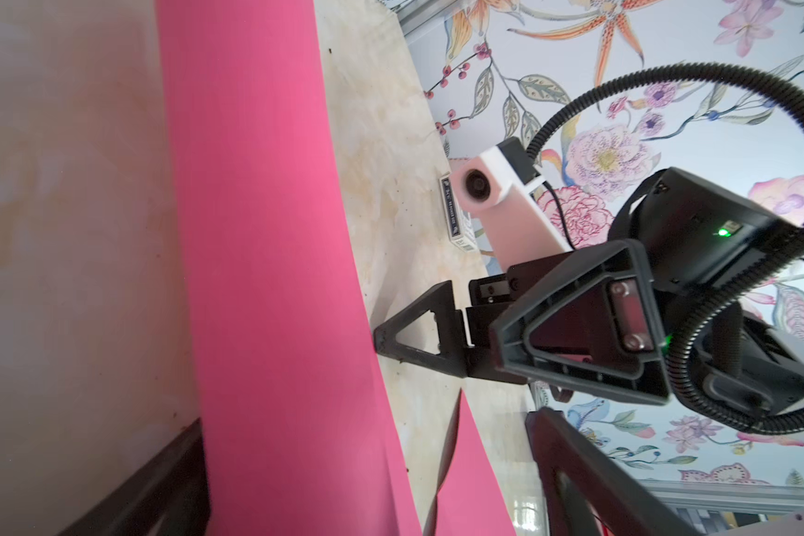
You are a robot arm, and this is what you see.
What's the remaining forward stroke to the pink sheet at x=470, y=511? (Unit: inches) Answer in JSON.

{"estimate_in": 2.9}

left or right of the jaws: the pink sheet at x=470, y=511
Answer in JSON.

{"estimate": "right"}

